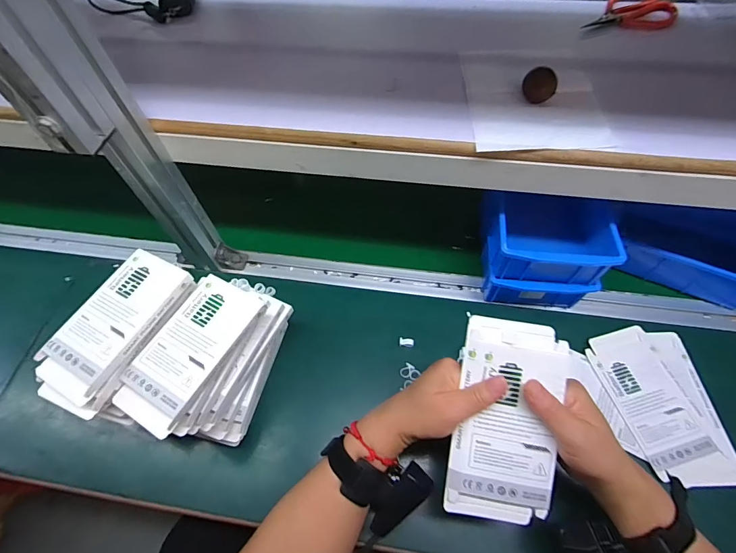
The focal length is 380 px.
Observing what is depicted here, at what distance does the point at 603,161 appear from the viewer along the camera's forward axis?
1.159 ft

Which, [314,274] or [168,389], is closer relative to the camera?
[168,389]

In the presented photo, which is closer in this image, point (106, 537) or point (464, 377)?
point (464, 377)

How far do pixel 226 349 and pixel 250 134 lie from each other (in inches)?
8.63

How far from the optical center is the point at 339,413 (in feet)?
1.497

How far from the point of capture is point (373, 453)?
34.3cm

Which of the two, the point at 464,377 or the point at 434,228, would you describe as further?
the point at 434,228

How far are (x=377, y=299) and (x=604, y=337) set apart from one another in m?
0.294

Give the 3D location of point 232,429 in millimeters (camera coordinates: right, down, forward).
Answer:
(-148, 168, 414)

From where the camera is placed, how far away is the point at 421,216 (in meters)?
0.665

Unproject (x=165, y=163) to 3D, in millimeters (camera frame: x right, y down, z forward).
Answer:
(-230, -127, 428)

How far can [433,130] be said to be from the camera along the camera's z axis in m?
0.386

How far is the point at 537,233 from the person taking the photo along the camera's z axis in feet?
1.803

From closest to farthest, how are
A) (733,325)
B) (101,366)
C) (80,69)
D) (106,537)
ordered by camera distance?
(80,69), (101,366), (733,325), (106,537)

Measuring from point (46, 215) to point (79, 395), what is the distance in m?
0.576

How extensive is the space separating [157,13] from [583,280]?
0.641 m

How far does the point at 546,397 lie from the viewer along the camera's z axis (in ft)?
1.021

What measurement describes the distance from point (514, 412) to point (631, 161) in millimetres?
254

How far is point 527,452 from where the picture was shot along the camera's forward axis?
1.063 feet

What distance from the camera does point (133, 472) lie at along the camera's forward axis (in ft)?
1.369

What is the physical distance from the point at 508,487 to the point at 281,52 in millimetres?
585

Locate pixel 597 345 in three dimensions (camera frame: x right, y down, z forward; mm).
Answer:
(288, 87, 474)

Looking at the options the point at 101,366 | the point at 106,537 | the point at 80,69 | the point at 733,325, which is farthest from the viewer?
the point at 106,537
